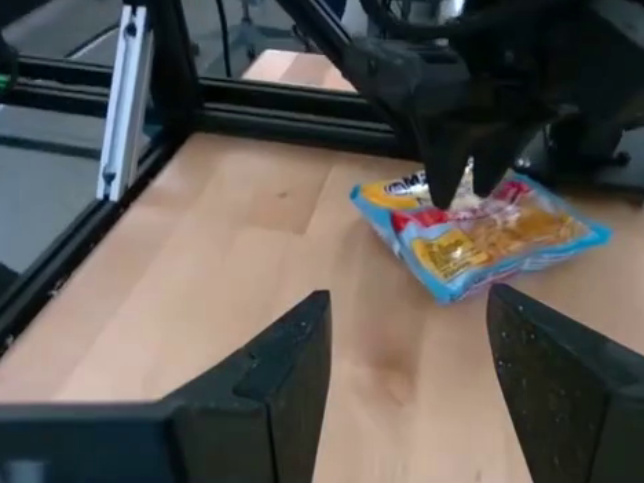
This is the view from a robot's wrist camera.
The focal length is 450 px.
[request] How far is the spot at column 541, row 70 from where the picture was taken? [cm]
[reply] It's about 20.8 cm away.
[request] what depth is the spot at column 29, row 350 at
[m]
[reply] About 0.269 m.
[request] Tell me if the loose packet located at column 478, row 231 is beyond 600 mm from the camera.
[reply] no
